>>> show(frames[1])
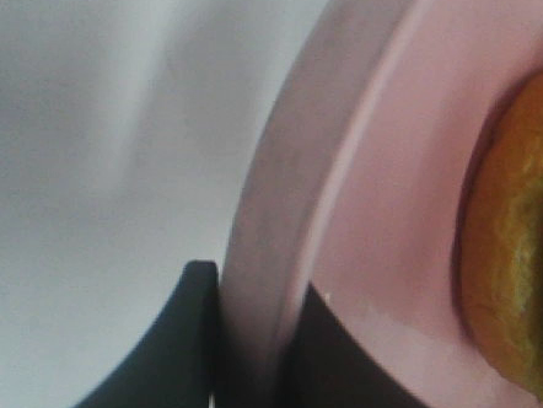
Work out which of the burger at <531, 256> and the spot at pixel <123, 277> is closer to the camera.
the burger at <531, 256>
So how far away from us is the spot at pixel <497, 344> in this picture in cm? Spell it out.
seventeen centimetres
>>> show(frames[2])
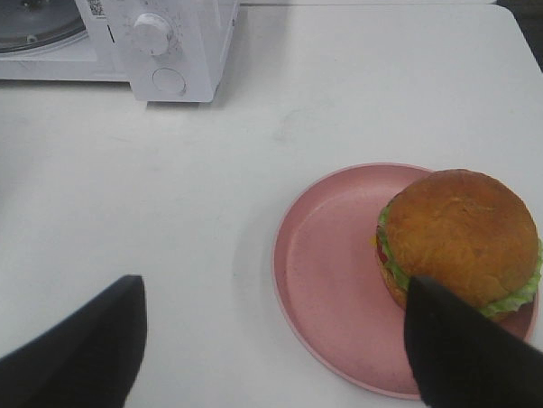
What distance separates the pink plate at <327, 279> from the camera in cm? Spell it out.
thirty-nine centimetres
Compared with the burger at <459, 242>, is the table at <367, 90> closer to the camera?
no
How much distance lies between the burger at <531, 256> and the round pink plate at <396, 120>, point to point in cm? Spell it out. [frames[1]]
five centimetres
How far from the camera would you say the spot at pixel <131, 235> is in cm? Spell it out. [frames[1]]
twenty-two centimetres
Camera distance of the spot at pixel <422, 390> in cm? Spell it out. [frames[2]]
eleven centimetres
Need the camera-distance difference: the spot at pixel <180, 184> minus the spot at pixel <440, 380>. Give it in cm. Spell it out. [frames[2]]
thirty-seven centimetres
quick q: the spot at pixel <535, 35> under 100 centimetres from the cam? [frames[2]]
no
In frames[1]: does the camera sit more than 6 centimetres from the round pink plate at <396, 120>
yes
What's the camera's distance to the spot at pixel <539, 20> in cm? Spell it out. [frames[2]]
one hundred eighty-seven centimetres
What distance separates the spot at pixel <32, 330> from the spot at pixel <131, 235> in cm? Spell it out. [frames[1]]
four centimetres
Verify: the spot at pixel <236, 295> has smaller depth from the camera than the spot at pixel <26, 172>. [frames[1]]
yes
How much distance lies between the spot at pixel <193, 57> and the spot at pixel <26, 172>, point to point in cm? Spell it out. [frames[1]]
seven centimetres
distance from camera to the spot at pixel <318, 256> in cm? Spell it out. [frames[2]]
forty centimetres
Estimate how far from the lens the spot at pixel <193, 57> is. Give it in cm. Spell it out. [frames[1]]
twenty-two centimetres
